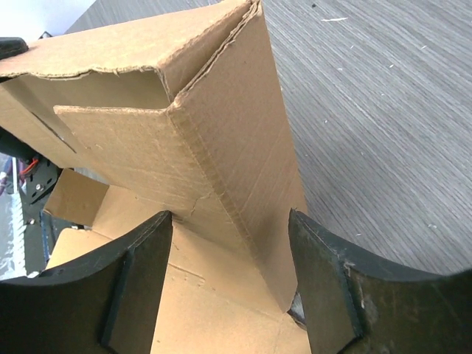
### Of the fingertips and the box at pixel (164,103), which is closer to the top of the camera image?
The box at pixel (164,103) is nearer the top of the camera image than the fingertips.

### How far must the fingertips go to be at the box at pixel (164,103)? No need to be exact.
8 cm, roughly.

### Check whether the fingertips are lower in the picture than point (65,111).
Yes.

